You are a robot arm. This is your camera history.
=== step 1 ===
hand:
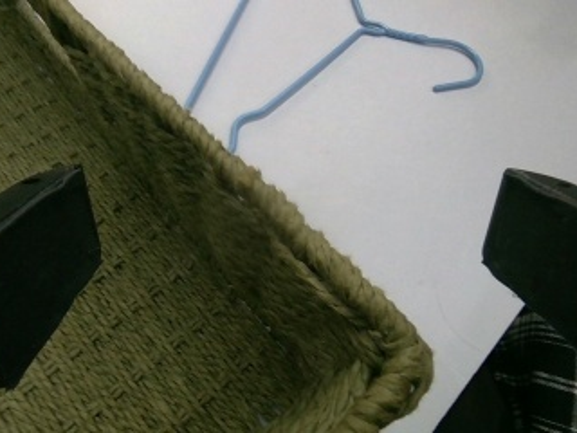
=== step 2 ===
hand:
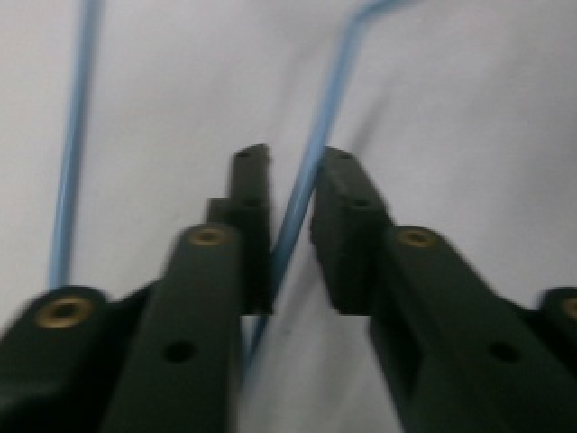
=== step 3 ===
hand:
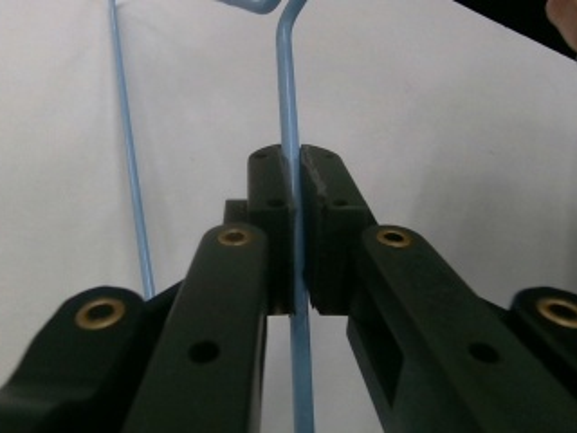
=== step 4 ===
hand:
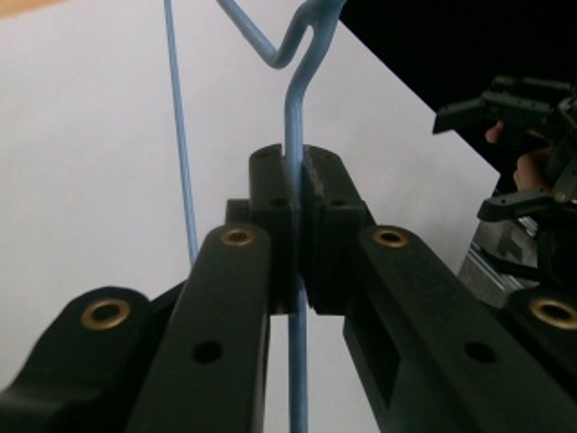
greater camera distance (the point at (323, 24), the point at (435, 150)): point at (435, 150)
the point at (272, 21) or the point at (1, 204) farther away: point at (272, 21)
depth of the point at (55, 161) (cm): 30.2
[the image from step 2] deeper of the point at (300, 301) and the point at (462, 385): point at (300, 301)
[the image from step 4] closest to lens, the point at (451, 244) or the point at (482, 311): point at (482, 311)
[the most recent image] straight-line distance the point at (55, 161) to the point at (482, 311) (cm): 33.0
